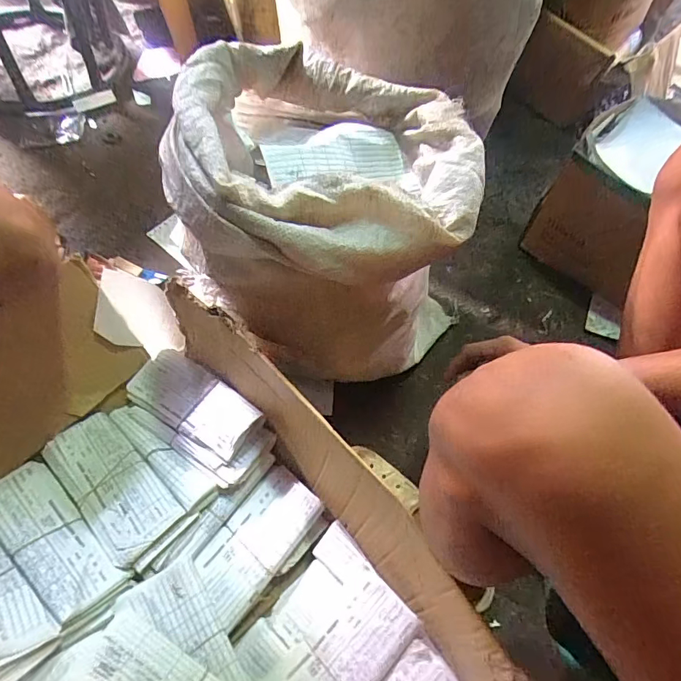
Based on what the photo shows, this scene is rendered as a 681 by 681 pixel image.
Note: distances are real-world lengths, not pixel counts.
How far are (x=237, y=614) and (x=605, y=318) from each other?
775 millimetres

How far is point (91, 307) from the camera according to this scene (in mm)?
604

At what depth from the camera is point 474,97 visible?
78.7 cm

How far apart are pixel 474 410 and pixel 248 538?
45.2 cm

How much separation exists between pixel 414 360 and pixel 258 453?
1.011 feet

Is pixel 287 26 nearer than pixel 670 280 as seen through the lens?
No

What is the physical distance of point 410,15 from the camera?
1.701 ft

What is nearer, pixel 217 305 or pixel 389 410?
pixel 217 305

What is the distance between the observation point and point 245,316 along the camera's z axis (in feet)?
1.870

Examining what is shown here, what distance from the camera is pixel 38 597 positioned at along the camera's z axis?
504 mm

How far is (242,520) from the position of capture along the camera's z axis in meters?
0.607

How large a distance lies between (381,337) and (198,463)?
30.5 centimetres

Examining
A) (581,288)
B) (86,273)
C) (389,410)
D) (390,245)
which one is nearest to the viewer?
(390,245)

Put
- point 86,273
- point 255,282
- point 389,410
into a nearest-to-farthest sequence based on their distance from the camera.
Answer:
point 255,282 < point 86,273 < point 389,410

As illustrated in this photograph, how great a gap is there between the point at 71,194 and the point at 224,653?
2.691 ft

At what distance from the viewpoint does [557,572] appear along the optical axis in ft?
0.875

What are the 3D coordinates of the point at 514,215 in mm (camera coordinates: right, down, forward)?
(389, -279, 1026)

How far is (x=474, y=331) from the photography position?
0.854 metres

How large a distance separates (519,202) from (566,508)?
933 millimetres

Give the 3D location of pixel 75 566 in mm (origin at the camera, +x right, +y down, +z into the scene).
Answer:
(-310, 265, 535)

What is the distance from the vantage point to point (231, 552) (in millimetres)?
585

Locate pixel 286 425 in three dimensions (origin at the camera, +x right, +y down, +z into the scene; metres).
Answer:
(-0.071, 0.113, 0.607)

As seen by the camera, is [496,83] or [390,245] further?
[496,83]
